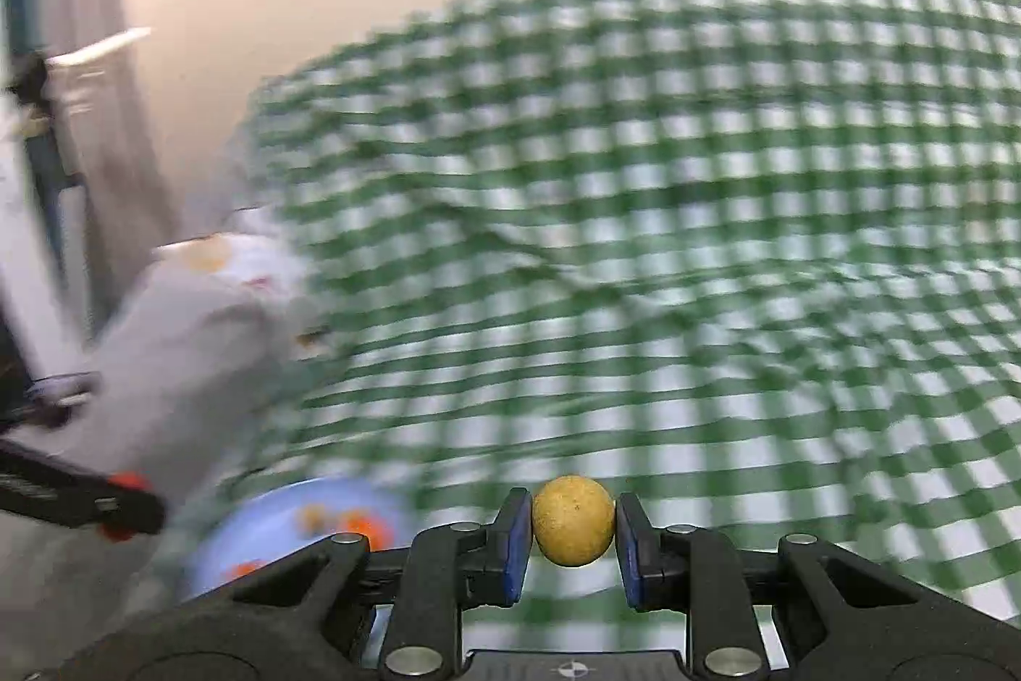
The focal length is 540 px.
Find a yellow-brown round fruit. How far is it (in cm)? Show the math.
Pixel: (573, 511)
Endpoints: (573, 476), (573, 566)
Apparent size = 566 - 476 = 90 px
True size ≈ 2.3 cm
Depth = focal length · true size / apparent size = 540 · 2.3 / 90 = 13.8 cm
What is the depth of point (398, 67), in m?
0.616
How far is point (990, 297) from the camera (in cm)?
52.2
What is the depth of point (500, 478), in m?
0.443
